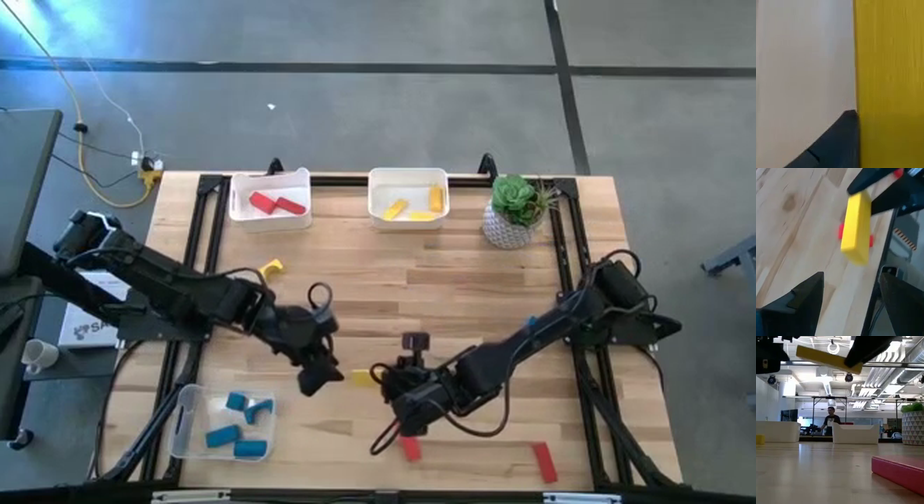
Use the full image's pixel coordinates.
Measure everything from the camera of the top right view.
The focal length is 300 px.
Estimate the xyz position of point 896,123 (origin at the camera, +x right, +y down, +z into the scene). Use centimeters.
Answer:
(1.9, 1.3, 9.9)

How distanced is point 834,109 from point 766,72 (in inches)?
2.35

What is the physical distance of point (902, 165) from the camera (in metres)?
0.098

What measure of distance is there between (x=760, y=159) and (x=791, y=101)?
0.153 ft

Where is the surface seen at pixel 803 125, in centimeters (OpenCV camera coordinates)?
(-2.7, 3.1, 23.3)

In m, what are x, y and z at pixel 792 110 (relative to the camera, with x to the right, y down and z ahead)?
(-0.035, 0.020, 0.235)

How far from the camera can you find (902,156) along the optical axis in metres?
0.098

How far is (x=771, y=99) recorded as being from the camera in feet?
0.770

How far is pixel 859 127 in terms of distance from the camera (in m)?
0.099

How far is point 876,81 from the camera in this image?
0.100 metres

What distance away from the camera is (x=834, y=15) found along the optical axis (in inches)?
10.21

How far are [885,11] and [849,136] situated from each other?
4.4 centimetres

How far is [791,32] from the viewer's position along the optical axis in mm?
250

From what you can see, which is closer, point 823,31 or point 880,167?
point 880,167

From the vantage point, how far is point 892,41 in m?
0.100

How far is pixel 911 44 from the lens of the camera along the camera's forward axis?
0.099 m

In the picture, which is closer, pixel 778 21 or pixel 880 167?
pixel 880 167

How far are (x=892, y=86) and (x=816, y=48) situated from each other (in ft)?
0.514

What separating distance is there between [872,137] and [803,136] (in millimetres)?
137

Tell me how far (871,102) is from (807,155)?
33mm

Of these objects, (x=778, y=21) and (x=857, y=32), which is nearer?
(x=857, y=32)
